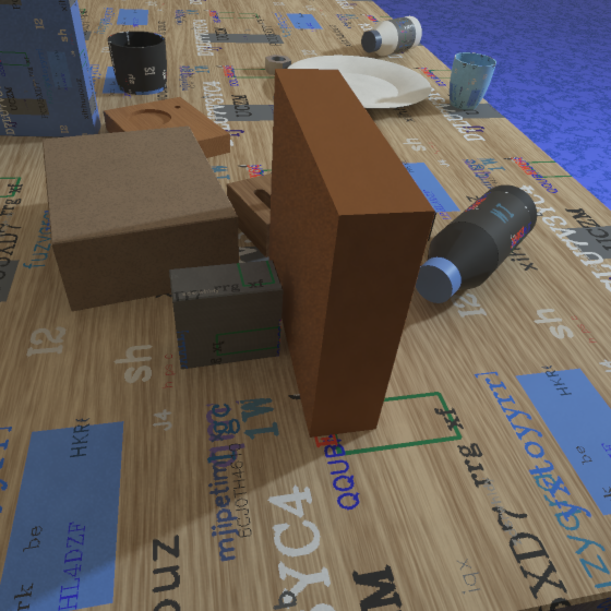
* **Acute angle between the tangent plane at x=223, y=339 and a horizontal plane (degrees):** 90 deg
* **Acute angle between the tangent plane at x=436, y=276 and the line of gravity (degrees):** 0 deg
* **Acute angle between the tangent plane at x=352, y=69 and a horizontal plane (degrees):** 16 deg
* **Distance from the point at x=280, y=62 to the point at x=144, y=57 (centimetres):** 19.1 cm
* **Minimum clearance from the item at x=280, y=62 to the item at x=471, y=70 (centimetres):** 21.6 cm
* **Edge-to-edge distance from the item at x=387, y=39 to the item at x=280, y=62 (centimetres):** 13.9 cm
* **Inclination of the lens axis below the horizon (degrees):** 42 deg
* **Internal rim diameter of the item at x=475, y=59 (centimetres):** 4.9 cm
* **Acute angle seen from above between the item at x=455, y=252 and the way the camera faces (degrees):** 35 deg
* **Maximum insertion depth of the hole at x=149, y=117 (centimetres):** 0.4 cm
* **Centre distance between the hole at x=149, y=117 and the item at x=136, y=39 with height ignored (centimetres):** 14.7 cm
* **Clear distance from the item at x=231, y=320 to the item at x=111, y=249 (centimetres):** 4.6 cm
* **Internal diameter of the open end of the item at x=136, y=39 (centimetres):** 6.2 cm
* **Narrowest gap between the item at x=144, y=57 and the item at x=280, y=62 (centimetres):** 14.2 cm
